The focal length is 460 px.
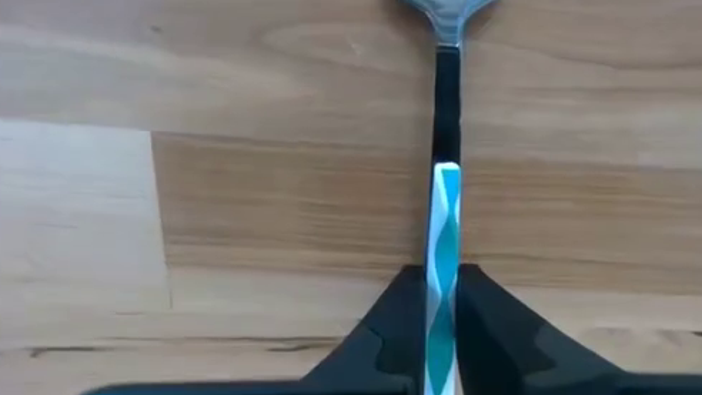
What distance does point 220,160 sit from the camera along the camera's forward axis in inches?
3.92

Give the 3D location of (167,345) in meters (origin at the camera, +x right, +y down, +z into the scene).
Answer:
(-0.045, 0.037, 0.119)

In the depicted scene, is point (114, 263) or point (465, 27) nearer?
point (465, 27)

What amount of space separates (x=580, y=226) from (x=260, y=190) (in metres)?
0.073

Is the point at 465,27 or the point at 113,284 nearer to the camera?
the point at 465,27

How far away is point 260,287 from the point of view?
0.366 feet

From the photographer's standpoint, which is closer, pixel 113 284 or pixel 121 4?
pixel 121 4

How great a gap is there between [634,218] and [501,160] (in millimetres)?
36

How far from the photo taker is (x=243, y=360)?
12.0cm

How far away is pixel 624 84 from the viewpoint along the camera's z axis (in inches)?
3.56

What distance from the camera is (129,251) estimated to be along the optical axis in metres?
0.108

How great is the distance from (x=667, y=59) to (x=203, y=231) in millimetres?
104

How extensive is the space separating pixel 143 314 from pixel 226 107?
0.183 feet

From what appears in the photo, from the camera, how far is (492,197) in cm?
10.1

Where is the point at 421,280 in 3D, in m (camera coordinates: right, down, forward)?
(0.015, 0.017, 0.096)

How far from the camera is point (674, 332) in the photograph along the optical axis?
115 millimetres

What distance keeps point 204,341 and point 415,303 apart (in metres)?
0.061

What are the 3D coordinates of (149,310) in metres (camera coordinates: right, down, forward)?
(-0.047, 0.027, 0.115)

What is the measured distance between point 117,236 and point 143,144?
0.023 metres

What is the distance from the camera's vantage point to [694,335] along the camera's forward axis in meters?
0.115

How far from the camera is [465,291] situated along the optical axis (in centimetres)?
8.8
